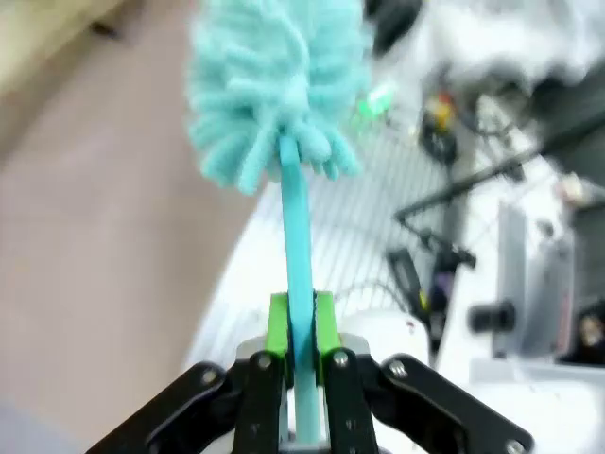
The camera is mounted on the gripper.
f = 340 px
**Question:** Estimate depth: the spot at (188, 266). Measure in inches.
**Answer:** 19.1 in

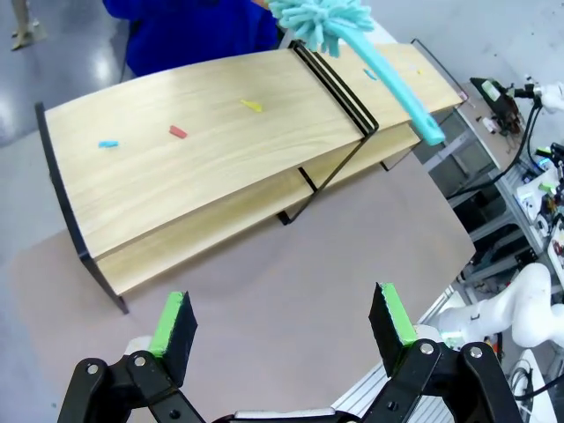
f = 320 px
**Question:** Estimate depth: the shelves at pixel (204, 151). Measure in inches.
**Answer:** 13.6 in

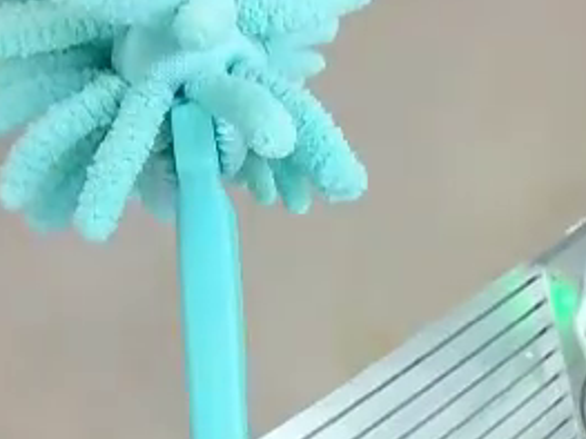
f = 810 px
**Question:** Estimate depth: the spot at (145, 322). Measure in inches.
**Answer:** 17.4 in

